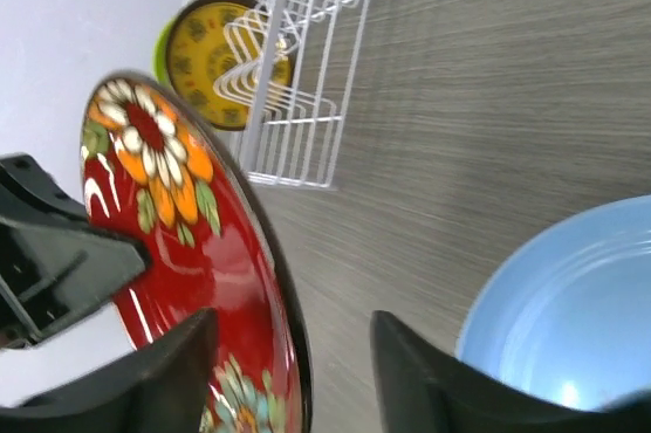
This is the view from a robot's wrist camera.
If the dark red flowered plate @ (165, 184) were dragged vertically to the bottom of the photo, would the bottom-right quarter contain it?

No

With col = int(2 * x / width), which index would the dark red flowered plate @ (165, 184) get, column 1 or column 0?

Column 0

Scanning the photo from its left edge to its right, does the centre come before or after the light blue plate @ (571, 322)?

Before

